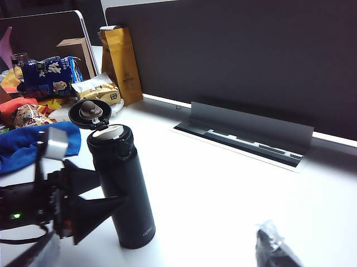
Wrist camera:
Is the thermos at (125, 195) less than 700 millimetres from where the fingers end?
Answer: yep
